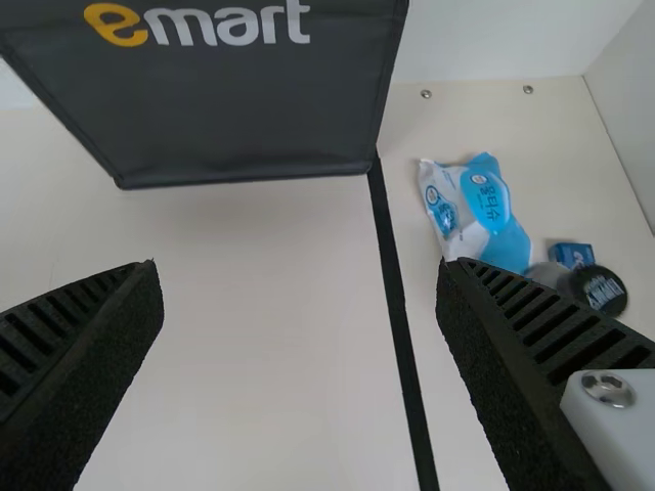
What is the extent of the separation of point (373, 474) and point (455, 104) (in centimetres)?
44.1

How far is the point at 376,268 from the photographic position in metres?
0.432

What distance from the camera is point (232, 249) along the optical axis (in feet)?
1.423

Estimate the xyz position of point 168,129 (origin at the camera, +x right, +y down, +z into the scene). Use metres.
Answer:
(-0.150, -0.109, 0.376)

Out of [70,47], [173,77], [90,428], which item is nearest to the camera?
[90,428]

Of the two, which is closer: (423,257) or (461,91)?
(423,257)

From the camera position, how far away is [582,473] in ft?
0.179

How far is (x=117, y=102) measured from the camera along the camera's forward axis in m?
0.337

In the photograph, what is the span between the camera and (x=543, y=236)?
455 mm

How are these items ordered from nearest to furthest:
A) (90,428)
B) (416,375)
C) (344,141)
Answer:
(90,428) → (416,375) → (344,141)

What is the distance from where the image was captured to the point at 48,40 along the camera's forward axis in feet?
0.909

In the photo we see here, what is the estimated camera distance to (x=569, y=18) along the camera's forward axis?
464 millimetres

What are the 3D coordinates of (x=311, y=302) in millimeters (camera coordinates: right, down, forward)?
(-17, 59, 415)

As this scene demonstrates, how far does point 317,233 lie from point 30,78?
0.282m

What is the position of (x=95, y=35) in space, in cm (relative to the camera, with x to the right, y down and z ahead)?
(-16.2, -14.7, 27.7)

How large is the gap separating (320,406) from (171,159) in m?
0.292

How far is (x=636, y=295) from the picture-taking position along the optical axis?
0.433 metres

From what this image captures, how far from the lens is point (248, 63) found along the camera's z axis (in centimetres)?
31.6

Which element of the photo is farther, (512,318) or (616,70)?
(616,70)

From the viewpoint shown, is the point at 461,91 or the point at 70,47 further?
the point at 461,91

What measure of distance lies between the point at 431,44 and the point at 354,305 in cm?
32.5

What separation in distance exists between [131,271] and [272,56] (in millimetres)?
259

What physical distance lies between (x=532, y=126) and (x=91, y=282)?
21.74 inches
